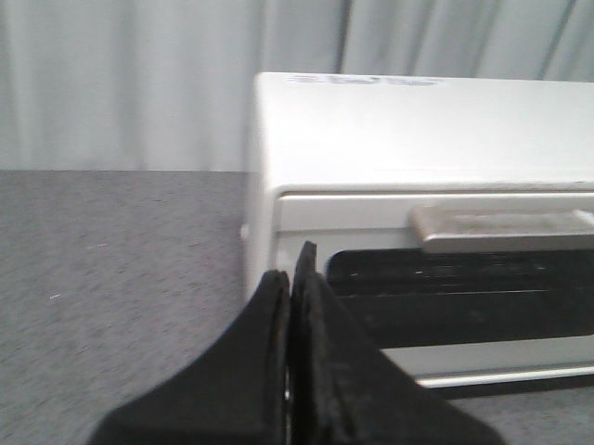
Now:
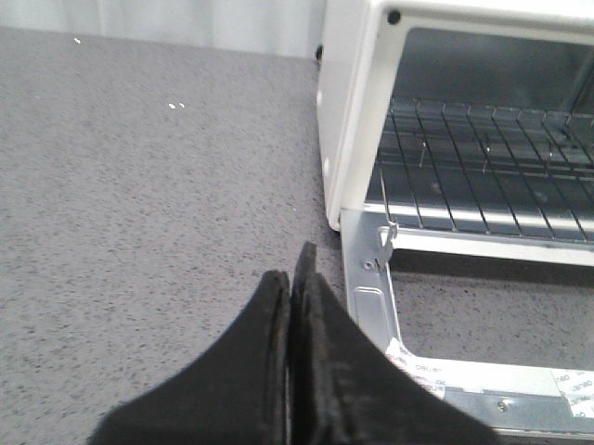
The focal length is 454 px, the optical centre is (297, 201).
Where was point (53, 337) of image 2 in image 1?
out of view
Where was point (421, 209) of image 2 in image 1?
hidden
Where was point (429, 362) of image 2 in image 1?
out of view
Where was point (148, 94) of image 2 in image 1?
[70, 232]
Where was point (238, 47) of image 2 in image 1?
[169, 168]
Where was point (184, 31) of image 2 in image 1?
[112, 157]
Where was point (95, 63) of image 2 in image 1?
[14, 202]
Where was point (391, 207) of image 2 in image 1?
hidden
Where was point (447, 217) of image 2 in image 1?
hidden
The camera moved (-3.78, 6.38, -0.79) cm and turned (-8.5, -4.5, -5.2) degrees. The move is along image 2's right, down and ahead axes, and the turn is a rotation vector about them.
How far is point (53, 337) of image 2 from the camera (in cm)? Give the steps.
Match in image 1: out of view, so can't triangulate
Estimated depth: about 29.5 cm
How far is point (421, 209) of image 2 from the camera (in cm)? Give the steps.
Match in image 1: hidden, so can't triangulate
Estimated depth: about 36.5 cm
